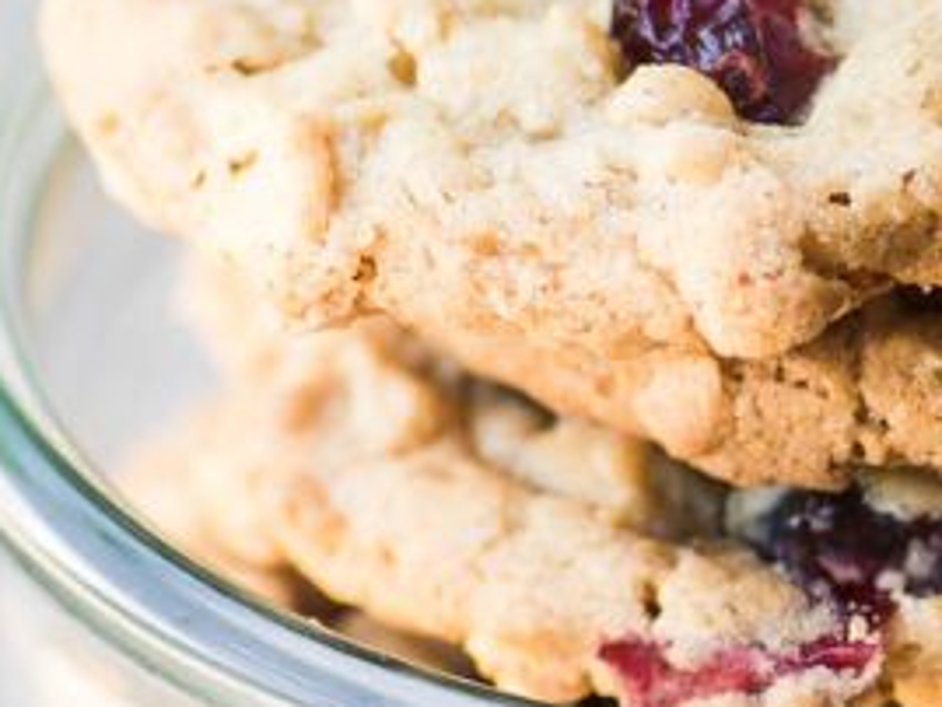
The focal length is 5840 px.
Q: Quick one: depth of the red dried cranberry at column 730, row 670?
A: It's roughly 0.259 meters from the lens.
